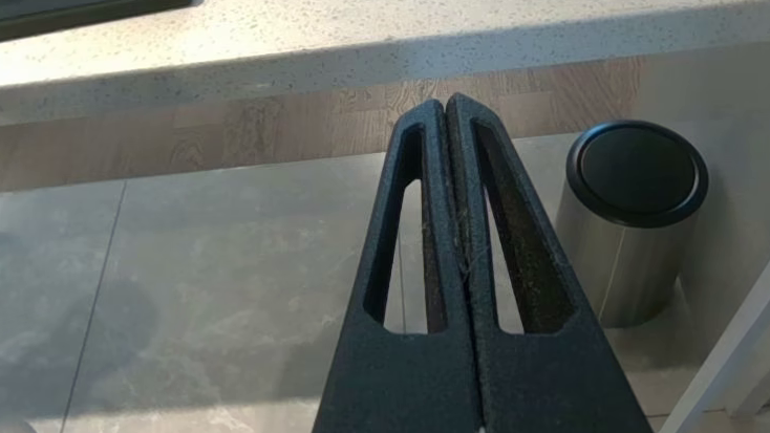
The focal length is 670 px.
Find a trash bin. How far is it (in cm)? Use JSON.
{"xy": [634, 193], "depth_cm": 93.1}
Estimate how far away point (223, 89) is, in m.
0.44
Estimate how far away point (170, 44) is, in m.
0.44
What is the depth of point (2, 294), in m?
1.26
